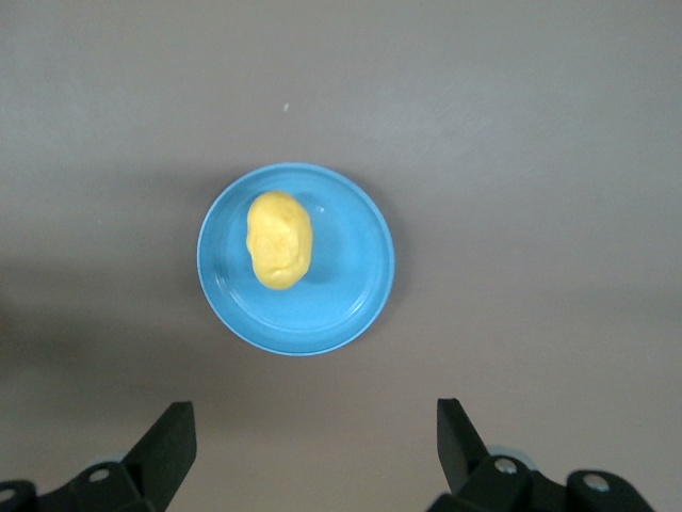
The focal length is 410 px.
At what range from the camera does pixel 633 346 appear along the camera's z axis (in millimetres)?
445

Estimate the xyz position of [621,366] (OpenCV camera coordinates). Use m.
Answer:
(0.307, 0.120, 0.451)

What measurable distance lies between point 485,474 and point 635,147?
0.421m

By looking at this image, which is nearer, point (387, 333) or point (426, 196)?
point (426, 196)

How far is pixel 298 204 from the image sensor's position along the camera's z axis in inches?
16.43

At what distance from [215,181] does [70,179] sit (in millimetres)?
155

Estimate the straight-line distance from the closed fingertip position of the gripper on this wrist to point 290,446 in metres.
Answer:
0.370

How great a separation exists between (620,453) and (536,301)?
0.219m

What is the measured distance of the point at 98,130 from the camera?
41.7 centimetres

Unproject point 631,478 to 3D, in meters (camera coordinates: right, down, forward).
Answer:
(0.339, 0.260, 0.481)

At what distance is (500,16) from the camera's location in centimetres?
37.9

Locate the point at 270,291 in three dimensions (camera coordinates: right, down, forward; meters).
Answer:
(-0.078, 0.036, 0.440)

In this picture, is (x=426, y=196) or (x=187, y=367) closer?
(x=426, y=196)

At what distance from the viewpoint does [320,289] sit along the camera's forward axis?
43.7 centimetres

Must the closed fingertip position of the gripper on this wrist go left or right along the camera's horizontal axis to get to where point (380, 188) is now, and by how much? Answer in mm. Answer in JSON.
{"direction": "right", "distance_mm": 49}

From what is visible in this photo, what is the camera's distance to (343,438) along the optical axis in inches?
19.09

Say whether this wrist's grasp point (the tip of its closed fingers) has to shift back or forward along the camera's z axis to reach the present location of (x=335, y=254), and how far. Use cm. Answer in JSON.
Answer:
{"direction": "forward", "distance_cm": 26.5}

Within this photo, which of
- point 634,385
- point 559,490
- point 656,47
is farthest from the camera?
point 634,385

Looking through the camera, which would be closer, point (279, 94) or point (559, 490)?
point (559, 490)

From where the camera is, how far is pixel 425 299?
44.2 centimetres

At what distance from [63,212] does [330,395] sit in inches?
13.93

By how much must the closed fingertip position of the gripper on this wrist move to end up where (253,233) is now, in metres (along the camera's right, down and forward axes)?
(-0.072, -0.082, 0.216)

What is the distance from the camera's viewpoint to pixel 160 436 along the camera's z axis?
0.123 meters

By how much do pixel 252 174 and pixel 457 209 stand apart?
208 millimetres

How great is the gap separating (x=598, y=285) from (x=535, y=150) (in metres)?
0.158

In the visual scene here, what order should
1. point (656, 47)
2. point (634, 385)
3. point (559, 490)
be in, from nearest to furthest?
1. point (559, 490)
2. point (656, 47)
3. point (634, 385)

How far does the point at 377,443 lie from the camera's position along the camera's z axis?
1.589ft
